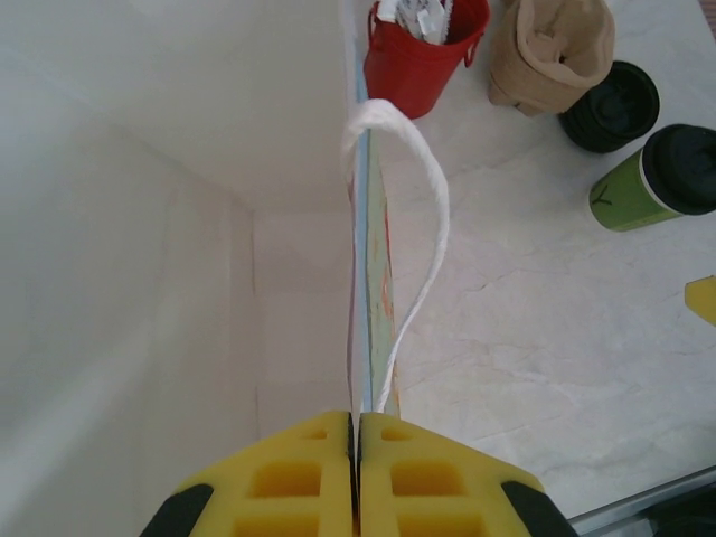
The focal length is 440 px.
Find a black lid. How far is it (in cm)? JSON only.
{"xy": [679, 153], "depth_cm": 38.6}
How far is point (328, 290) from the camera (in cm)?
42.3
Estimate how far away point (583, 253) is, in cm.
48.7
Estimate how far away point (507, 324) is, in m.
0.451
